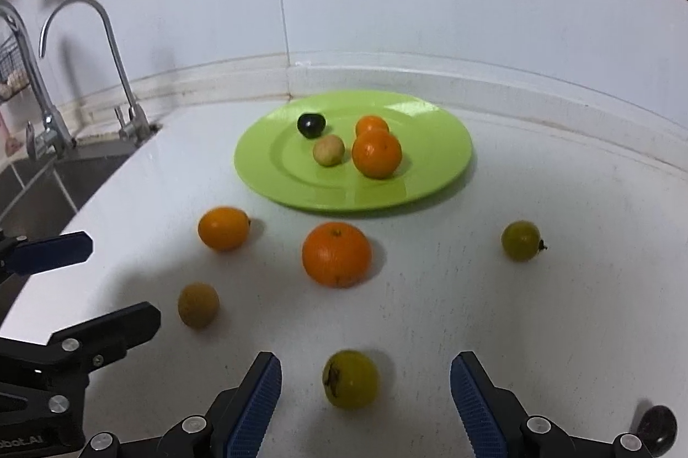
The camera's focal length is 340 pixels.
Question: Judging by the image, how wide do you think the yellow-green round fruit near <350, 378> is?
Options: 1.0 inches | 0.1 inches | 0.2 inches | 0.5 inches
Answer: 1.0 inches

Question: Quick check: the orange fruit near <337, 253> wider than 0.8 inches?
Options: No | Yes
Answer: Yes

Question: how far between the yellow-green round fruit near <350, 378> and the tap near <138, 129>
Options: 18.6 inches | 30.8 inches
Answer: 18.6 inches

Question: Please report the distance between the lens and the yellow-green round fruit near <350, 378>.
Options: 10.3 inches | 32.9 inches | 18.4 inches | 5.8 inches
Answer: 5.8 inches

